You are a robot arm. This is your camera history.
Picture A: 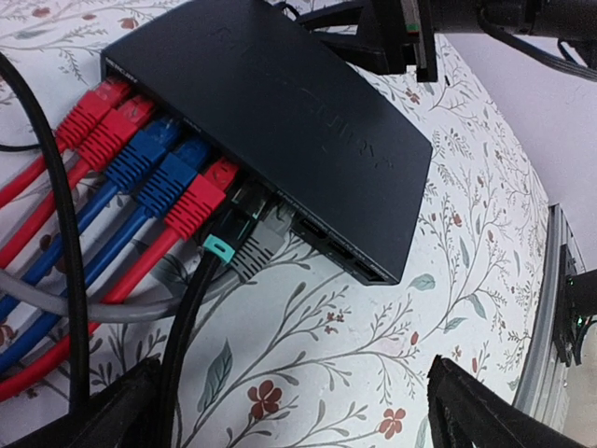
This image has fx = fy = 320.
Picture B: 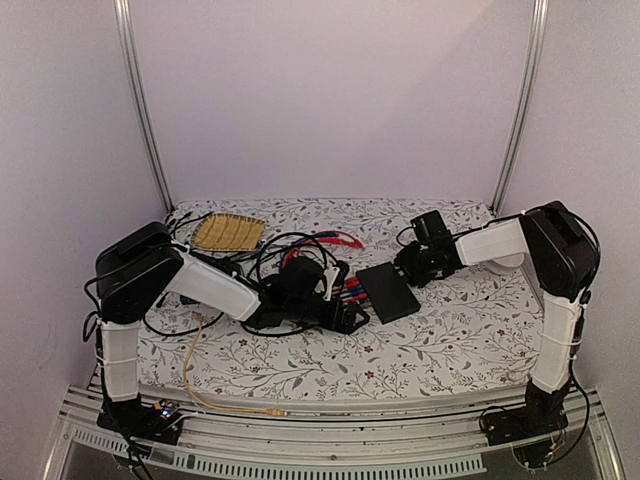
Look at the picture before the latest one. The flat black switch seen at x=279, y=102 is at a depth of 12.7 centimeters.
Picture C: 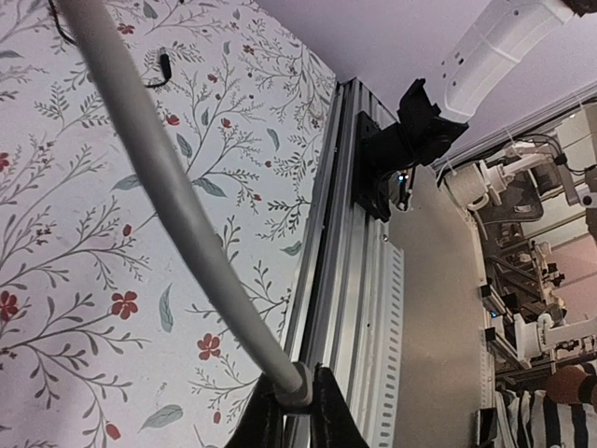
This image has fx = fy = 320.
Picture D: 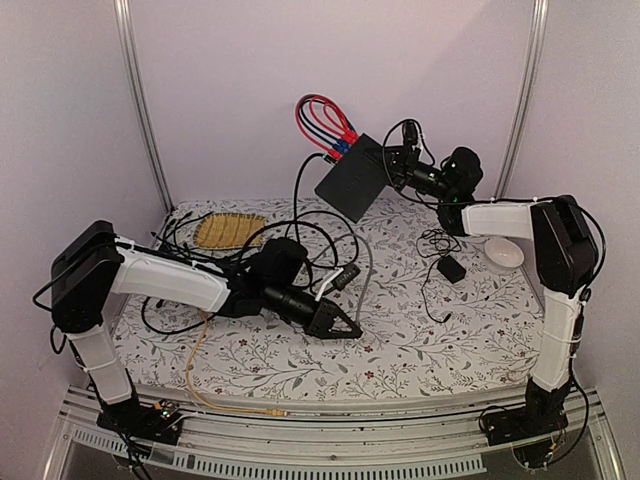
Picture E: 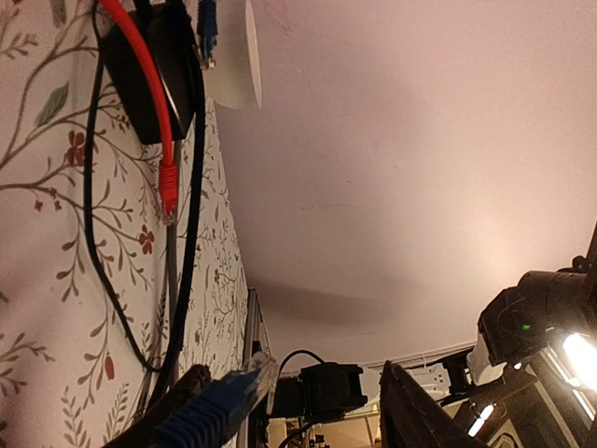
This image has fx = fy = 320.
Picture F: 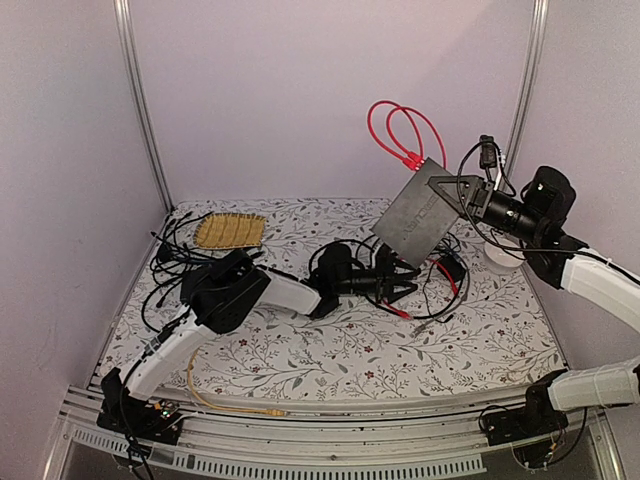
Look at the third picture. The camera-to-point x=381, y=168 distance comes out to 43.2 centimeters.
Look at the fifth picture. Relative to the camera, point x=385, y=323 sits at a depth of 66.8 centimeters.
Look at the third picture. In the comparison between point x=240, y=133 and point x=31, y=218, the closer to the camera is point x=31, y=218.
